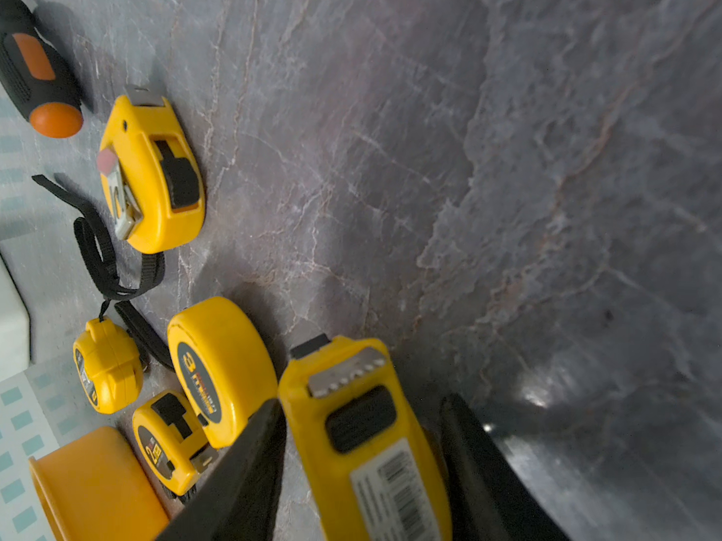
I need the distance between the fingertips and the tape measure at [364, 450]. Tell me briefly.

Distance from the fingertips to the tape measure at [364, 450]: 2.5cm.

